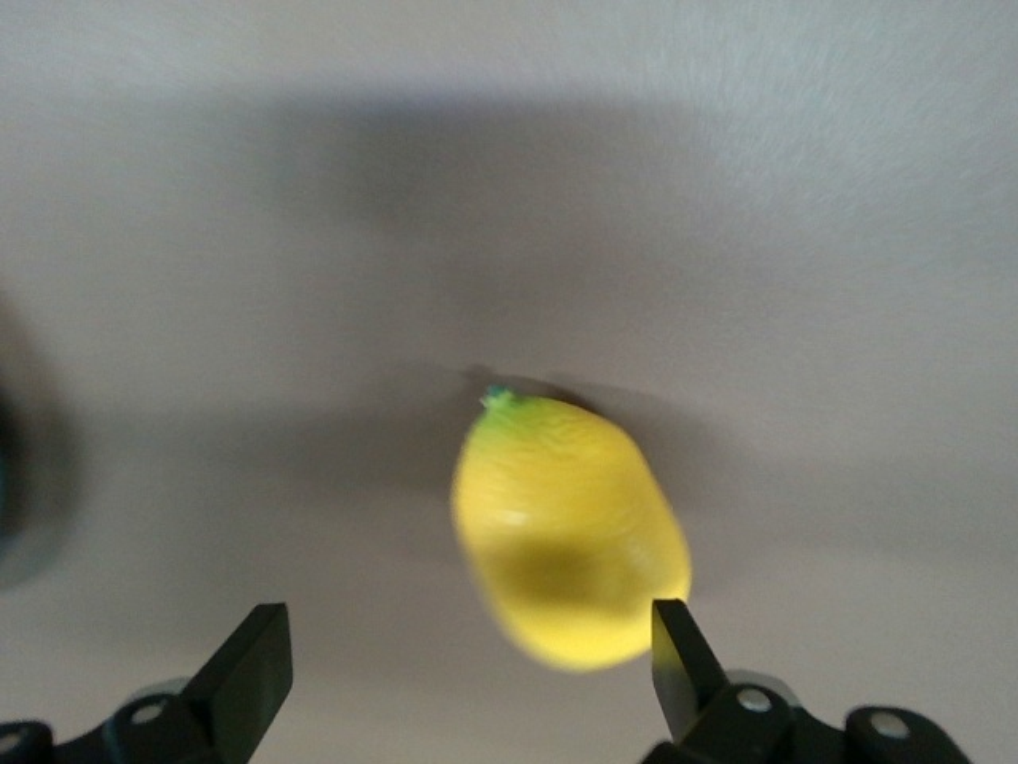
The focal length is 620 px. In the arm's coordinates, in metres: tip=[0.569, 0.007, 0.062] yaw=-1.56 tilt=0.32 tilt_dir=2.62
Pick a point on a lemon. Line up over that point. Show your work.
Lemon: pixel (570, 537)
Spot straight below the gripper: (487, 556)
Error right in the picture ≈ 0.024 m
Error up in the picture ≈ 0.010 m
Picture right, in the arm's axes = (cos(yaw), sin(yaw)) = (cos(-1.56), sin(-1.56)) = (0.011, -1.000)
Picture up, in the arm's axes = (-sin(yaw), cos(yaw)) = (1.000, 0.011)
Move = error right × picture right + error up × picture up = 0.024 × (0.011, -1.000) + 0.010 × (1.000, 0.011) = (0.010, -0.024) m
Target = tip + move = (0.569, 0.007) + (0.010, -0.024) = (0.579, -0.017) m
Distance to move = √(0.010² + (-0.024)²) = 0.026 m
Lined up already (within 0.02 m)? 0.026 ≥ 0.02, so no
